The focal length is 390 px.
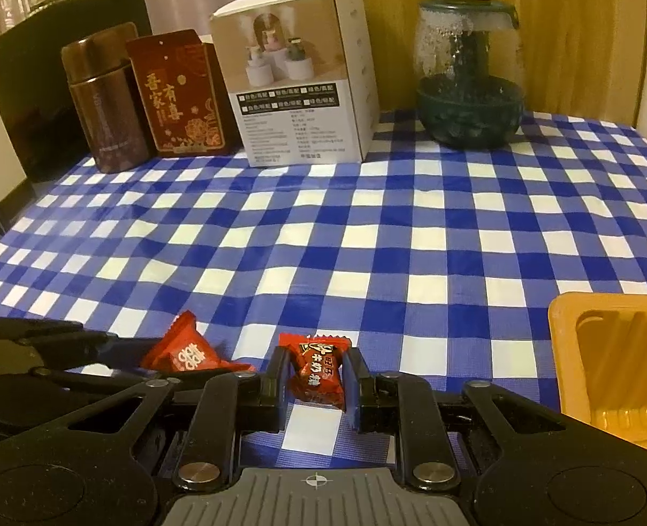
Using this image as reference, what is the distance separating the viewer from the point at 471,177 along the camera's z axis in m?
0.365

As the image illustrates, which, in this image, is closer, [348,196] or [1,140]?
[348,196]

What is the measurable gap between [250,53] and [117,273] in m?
0.246

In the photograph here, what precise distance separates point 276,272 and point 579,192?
0.293m

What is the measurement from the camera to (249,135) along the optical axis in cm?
42.2

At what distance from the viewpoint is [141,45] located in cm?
38.9

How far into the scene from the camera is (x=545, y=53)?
0.410m

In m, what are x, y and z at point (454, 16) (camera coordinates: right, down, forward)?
(0.127, -0.236, 0.318)

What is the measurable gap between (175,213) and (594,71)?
1.834 feet

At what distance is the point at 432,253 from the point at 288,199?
153 millimetres

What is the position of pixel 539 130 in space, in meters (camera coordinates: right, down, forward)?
(0.271, -0.165, 0.432)

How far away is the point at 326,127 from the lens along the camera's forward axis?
15.46 inches

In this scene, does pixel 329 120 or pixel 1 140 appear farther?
pixel 1 140

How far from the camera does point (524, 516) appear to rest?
4.4cm

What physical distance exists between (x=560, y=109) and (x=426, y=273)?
0.379 m

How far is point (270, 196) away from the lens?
0.389 metres

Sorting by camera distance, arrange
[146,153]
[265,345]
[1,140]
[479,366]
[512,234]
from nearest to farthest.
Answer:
1. [479,366]
2. [265,345]
3. [512,234]
4. [146,153]
5. [1,140]

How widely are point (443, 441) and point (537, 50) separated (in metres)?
0.526

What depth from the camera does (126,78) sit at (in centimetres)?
43.1

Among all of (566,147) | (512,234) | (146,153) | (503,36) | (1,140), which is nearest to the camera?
(512,234)

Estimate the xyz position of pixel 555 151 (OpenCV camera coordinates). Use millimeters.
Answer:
(263, -125, 388)

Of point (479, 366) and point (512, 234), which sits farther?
point (512, 234)

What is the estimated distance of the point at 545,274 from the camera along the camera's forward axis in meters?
0.260
